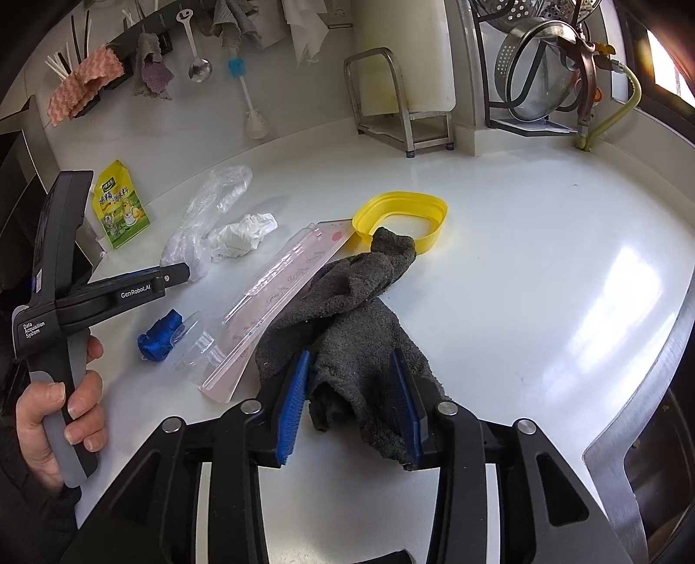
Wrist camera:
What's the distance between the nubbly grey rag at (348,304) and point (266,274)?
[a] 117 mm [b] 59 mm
[a]
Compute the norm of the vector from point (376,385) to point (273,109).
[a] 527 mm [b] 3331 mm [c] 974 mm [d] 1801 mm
[a]
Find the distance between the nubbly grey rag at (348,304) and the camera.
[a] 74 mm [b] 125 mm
[b]
